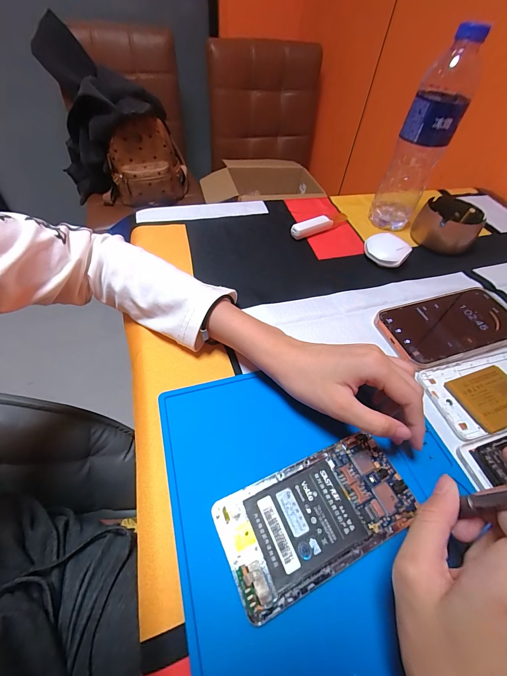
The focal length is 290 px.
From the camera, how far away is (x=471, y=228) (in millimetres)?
416

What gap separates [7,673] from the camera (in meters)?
0.250

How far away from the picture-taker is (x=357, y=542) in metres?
0.202

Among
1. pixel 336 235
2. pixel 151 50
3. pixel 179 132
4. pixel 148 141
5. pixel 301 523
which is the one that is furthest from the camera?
pixel 179 132

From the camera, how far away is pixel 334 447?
0.241 m

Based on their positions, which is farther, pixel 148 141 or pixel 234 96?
pixel 234 96

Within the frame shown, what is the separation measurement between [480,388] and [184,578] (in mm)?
303

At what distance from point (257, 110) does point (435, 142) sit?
92.2 cm

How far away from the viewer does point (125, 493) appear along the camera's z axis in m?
0.450

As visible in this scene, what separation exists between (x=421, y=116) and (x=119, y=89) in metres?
0.903

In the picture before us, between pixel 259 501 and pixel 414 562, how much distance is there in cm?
10.1

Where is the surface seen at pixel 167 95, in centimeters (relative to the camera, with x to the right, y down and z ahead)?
(-30.9, -86.9, 105.4)

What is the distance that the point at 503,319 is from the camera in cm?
34.3

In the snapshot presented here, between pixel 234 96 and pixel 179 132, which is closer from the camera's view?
pixel 234 96

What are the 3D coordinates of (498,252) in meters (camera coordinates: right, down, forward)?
(0.383, -0.134, 0.459)

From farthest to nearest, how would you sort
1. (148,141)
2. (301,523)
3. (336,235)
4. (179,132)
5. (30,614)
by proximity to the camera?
(179,132), (148,141), (336,235), (30,614), (301,523)

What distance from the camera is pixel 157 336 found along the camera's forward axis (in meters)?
0.304

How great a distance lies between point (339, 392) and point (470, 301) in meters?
0.258

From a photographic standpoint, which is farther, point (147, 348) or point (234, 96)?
point (234, 96)

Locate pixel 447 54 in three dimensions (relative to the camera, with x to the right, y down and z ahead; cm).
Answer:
(21.9, -32.0, 33.3)

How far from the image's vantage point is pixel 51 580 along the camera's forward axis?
1.027 ft

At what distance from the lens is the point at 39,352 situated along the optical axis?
46.74 inches

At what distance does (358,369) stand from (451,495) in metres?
0.091
